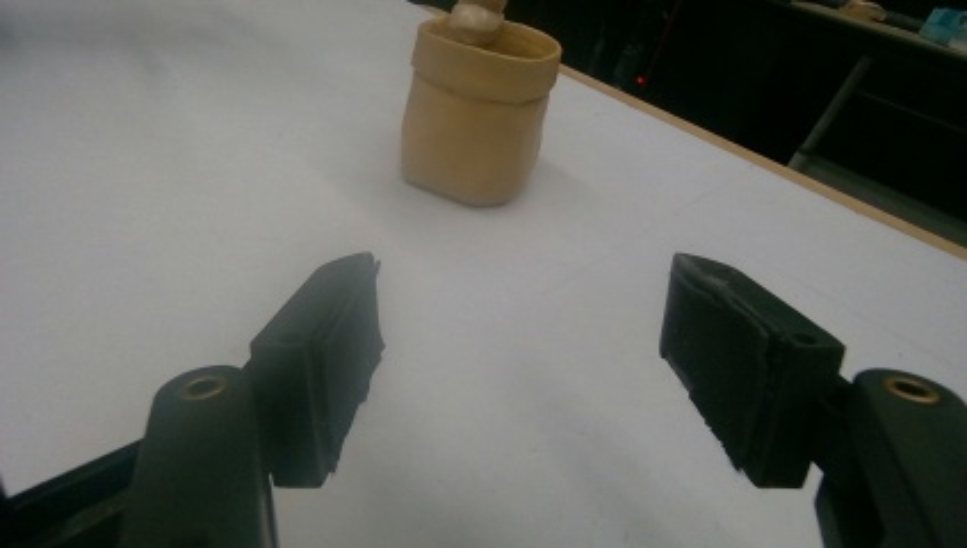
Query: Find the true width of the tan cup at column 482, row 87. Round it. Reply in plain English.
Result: About 6 centimetres across.
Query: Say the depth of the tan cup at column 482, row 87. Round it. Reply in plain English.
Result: Somewhere near 22 centimetres.
